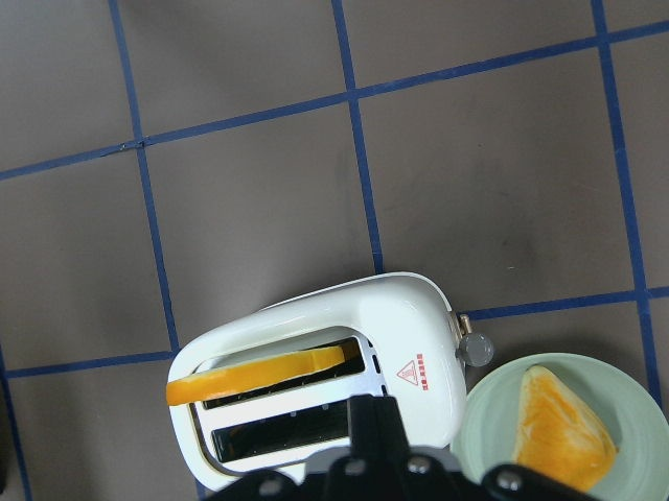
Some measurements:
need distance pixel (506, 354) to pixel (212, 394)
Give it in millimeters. 309 mm.
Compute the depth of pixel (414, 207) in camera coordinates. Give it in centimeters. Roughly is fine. 49 cm.
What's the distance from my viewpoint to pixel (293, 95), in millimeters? 503 mm.
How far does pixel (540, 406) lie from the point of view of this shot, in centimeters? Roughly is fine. 44 cm.
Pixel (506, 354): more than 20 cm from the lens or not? Yes.
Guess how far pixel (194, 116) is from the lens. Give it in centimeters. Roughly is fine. 52 cm.
